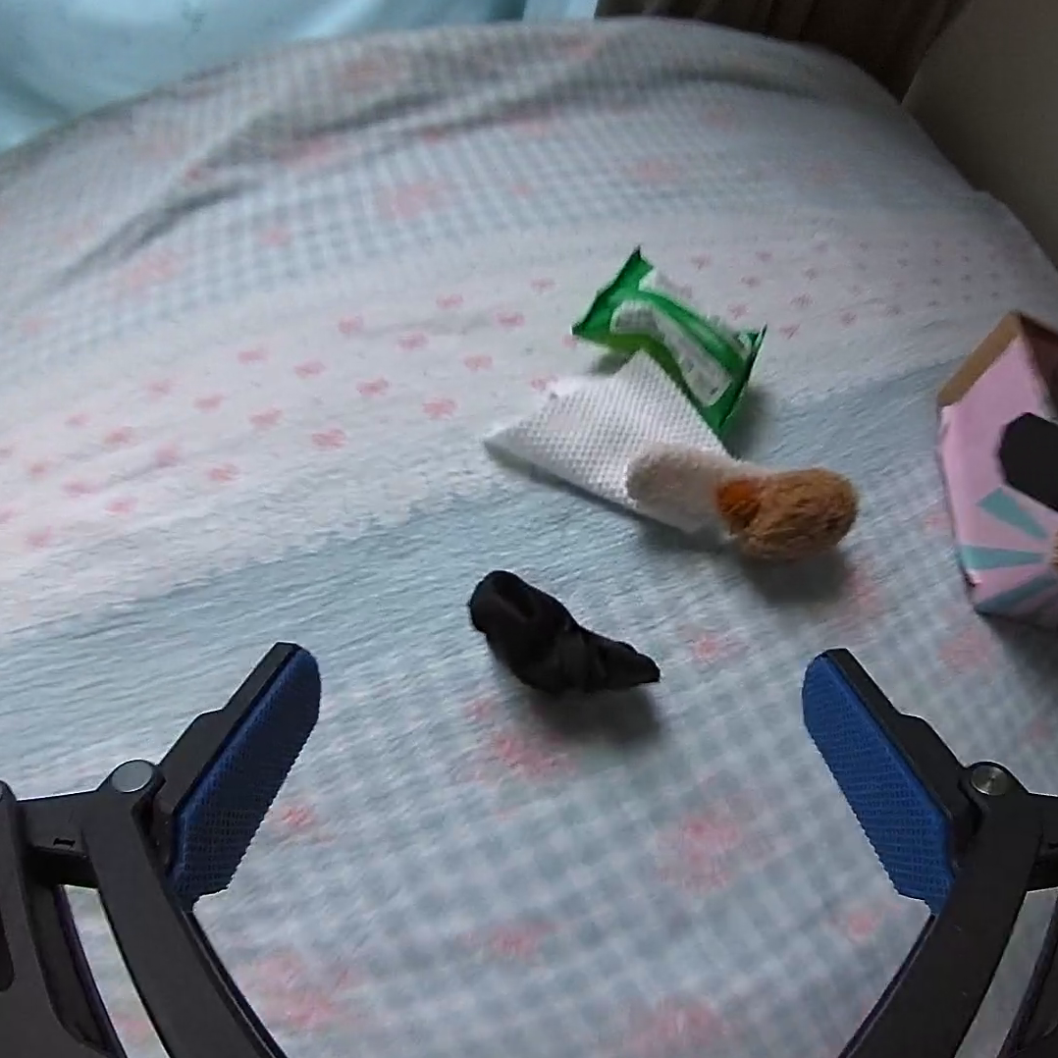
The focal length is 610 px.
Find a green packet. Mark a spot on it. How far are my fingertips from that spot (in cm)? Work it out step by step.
Where the fingertips would meet: at (562, 649), depth ≈ 13.1 cm
Green packet: at (637, 314), depth ≈ 31.9 cm
Forward = object depth - fingertip depth = 31.9 - 13.1 = 18.8 cm
Right of the fingertips ≈ 4.1 cm
Down from the fingertips ≈ -13.1 cm
Total distance = √(forward² + right² + down²) = √(18.8² + 4.1² + (-13.1)²) = 23.3 cm
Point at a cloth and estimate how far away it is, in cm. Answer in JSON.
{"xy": [588, 429], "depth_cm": 30.4}
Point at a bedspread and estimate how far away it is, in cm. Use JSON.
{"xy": [157, 402], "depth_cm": 29.1}
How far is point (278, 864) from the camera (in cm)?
20.2
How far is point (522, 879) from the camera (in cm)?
21.8
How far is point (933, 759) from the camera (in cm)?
6.9
